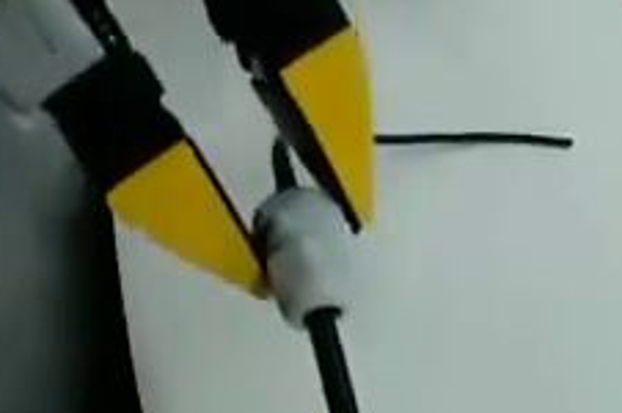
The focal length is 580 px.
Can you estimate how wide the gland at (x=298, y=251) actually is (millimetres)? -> That'd be about 20mm.
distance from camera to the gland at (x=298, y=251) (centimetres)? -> 11.9cm from the camera.
